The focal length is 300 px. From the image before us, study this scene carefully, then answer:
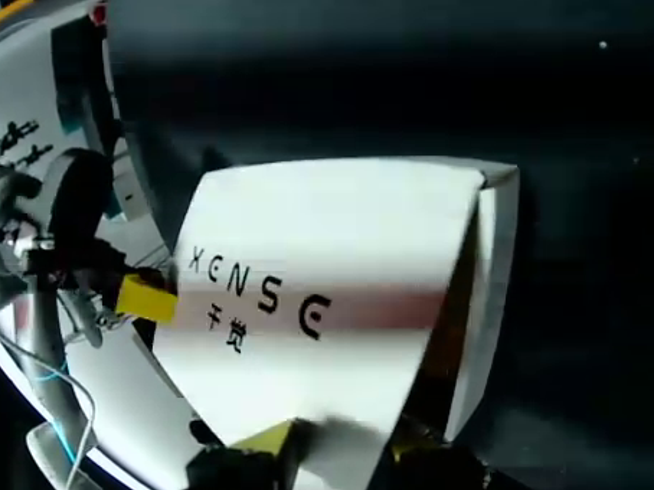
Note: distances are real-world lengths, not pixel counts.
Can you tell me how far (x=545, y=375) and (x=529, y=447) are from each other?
74mm

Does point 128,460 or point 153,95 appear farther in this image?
point 128,460

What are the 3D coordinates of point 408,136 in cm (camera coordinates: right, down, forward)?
(3.7, -5.2, 13.2)

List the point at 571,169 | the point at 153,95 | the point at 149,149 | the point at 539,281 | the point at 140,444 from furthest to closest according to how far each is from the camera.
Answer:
the point at 140,444, the point at 149,149, the point at 153,95, the point at 539,281, the point at 571,169

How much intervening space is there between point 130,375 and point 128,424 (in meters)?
0.63

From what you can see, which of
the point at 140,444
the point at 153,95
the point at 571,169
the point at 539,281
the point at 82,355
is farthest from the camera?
the point at 140,444

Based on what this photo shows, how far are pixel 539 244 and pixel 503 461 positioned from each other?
18.3 cm

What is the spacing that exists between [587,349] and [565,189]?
0.08 meters

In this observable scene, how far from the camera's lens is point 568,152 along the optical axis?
0.08m

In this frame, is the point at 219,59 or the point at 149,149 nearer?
the point at 219,59

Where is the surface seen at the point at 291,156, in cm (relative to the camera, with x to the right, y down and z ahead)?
(-2.3, -6.0, 19.7)

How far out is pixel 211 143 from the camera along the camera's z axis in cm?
26.6

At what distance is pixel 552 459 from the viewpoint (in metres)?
0.12

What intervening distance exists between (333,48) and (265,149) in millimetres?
96

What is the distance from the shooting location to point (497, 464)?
0.546 feet

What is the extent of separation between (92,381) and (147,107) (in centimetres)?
329.6

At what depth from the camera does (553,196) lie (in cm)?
9.4

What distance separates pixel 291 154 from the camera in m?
0.20

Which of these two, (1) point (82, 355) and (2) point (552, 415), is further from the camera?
(1) point (82, 355)

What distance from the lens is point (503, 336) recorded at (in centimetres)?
13.3

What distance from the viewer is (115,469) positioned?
6.610 ft

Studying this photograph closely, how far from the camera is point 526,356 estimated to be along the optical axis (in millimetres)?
126

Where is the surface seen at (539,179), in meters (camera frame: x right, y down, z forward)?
(0.082, -0.030, 0.096)
